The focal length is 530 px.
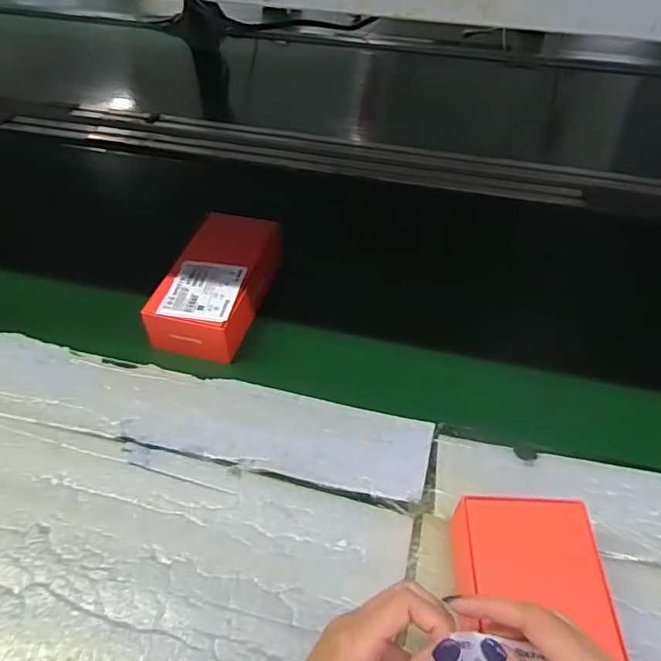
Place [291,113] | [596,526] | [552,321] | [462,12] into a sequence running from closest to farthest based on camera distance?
[462,12], [596,526], [552,321], [291,113]

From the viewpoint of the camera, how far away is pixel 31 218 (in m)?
0.834

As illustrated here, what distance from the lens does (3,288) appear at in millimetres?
784

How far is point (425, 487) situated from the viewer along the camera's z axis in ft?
1.511

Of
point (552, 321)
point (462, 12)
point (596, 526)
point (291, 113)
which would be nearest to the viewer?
point (462, 12)

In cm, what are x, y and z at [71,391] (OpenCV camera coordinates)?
(-25.3, 6.0, 51.5)

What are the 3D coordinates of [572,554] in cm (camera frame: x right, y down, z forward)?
(16.9, 15.6, 36.8)

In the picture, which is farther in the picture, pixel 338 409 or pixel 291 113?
pixel 291 113

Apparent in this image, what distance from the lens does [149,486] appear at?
0.459 meters

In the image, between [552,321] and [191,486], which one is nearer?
[191,486]

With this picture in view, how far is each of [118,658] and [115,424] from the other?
19.7 cm

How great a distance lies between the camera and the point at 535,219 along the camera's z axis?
81.9cm

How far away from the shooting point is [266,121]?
1536 millimetres

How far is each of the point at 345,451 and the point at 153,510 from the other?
173 millimetres

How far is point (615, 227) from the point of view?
77.6cm

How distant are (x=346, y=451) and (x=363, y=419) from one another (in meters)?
0.036

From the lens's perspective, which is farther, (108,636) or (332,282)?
(332,282)

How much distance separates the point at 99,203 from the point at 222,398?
585 mm

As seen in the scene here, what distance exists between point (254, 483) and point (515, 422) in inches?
20.13

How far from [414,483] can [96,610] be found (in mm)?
269

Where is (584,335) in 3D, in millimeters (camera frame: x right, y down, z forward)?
(399, 8, 829)

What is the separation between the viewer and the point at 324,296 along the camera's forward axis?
0.852 m

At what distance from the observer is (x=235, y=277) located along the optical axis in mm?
569
